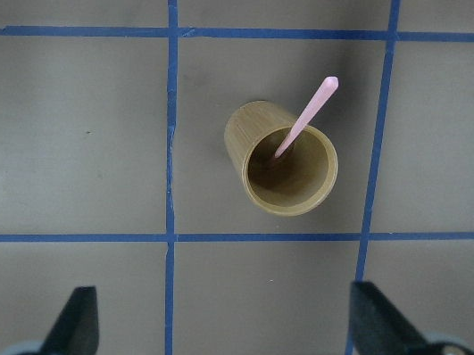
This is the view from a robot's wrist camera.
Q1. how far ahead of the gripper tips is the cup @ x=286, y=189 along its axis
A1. 23.5 cm

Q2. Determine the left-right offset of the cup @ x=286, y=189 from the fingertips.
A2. Right 7.9 cm

